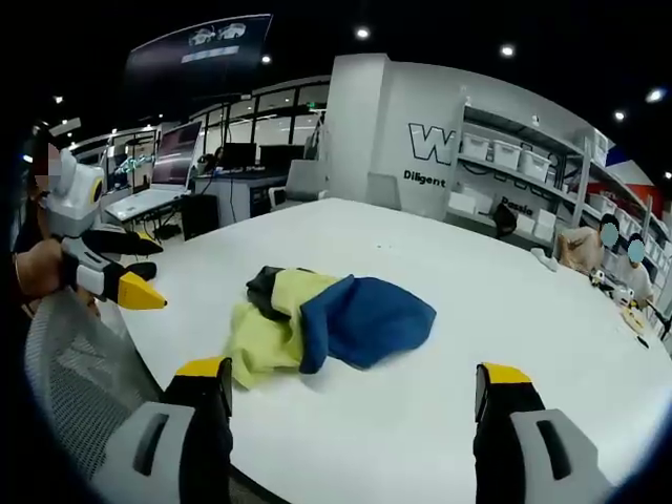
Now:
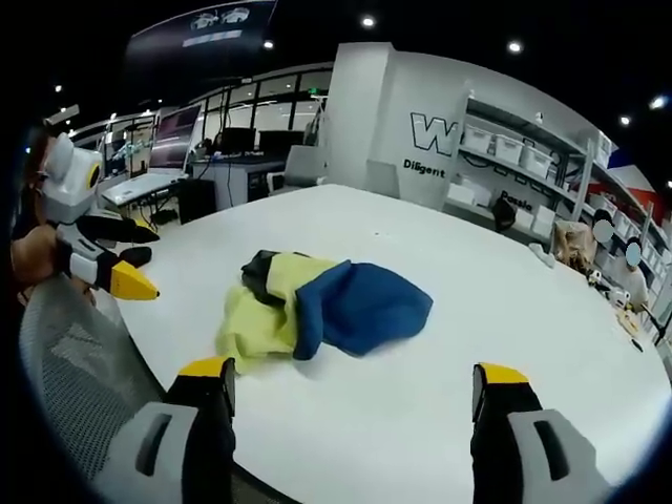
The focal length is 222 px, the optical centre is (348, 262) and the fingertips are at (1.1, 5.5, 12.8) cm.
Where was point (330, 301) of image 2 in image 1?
[334, 315]
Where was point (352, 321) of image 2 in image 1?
[357, 335]
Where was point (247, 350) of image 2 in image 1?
[253, 364]
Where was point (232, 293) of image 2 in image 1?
[238, 309]
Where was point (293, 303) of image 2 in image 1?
[298, 319]
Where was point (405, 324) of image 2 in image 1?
[409, 336]
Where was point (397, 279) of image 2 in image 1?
[400, 292]
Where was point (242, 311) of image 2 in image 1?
[247, 326]
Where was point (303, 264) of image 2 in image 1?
[308, 279]
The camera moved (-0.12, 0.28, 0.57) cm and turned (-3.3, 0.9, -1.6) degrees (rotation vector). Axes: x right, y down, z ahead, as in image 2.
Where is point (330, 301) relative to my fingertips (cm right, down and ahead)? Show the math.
Match in image 1: (334, 315)
Lens distortion: small
Corrected for the turn = (334, 315) rotated by (3.3, -0.9, 1.6) degrees = (329, 301)
Parallax in x = 329 - 330 = -1 px, too small to triangulate
Depth by eye: about 28.8 cm
Right of the camera = (x - centre x) * depth / focal length = (330 - 348) * 28.8 / 222 = -2.3 cm
Down from the camera = (y - centre y) * depth / focal length = (301 - 262) * 28.8 / 222 = 5.1 cm
From the fingertips = (right, down, depth) - fingertips = (-2.3, 5.1, 28.8) - (1.1, 5.5, 12.8) = (-3.4, -0.4, 16.0) cm
If I closed now, would that point be between the fingertips? no
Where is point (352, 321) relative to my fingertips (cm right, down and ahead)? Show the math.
Match in image 1: (357, 335)
Lens distortion: small
Corrected for the turn = (357, 335) rotated by (3.3, -0.9, 1.6) degrees = (352, 321)
Parallax in x = 352 - 352 = 0 px, too small to triangulate
Depth by eye: about 27.5 cm
Right of the camera: about 0.5 cm
Down from the camera: about 7.5 cm
From the fingertips = (right, down, depth) - fingertips = (0.5, 7.5, 27.5) - (1.1, 5.5, 12.8) = (-0.6, 2.0, 14.7) cm
If I closed now, would that point be between the fingertips? no
